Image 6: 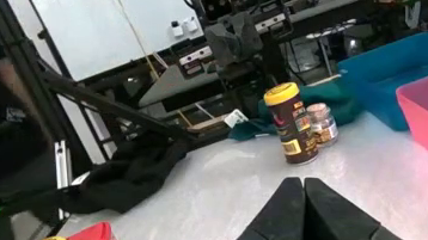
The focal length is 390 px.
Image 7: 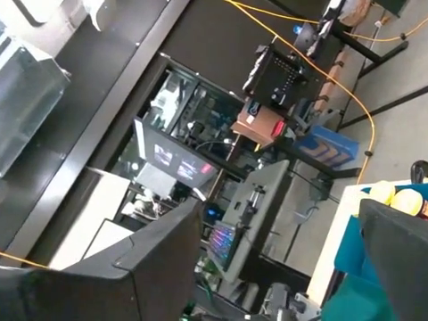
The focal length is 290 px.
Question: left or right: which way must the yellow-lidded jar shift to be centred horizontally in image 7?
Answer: Left.

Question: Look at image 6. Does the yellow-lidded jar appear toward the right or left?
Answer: Right.

